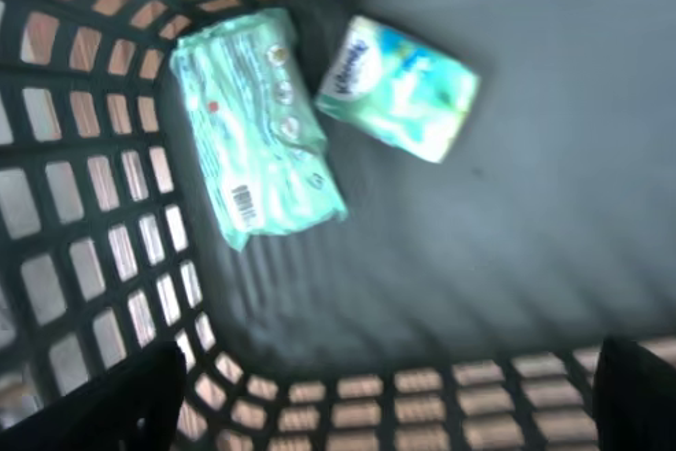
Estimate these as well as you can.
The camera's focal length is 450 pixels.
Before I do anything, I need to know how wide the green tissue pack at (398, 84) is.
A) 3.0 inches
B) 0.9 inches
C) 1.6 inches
A
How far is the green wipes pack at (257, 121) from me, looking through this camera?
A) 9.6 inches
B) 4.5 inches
A
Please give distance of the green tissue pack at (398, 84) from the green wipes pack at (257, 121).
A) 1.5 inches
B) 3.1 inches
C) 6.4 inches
B
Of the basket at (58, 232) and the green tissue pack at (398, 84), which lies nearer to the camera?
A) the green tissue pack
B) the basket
B
